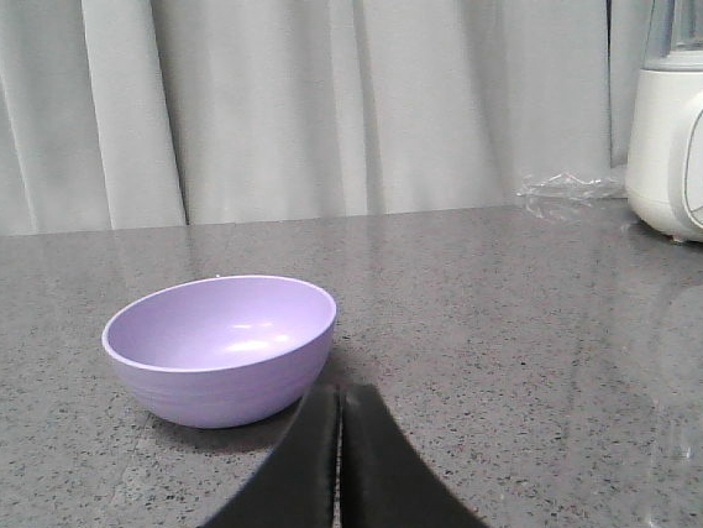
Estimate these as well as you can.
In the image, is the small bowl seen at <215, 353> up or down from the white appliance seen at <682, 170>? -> down
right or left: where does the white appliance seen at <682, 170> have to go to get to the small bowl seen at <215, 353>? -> left
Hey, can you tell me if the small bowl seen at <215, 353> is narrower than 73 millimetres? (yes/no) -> No
